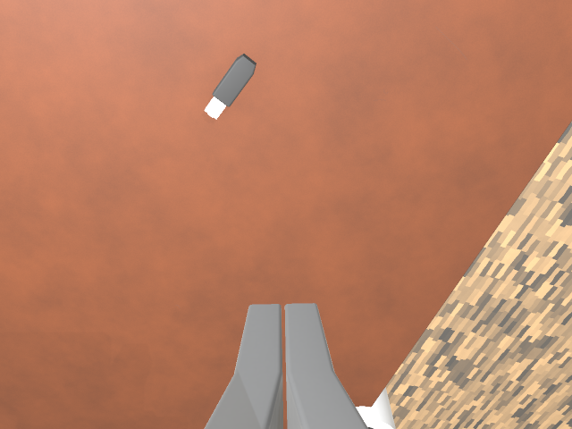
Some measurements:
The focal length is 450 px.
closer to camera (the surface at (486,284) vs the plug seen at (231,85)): The plug seen at (231,85).
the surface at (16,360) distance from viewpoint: 50.6 cm.
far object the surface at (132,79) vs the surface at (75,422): The surface at (75,422).
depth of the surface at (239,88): 34.4 cm.
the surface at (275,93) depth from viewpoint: 36.0 cm.
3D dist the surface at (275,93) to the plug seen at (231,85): 3.8 cm.
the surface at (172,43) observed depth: 34.1 cm.
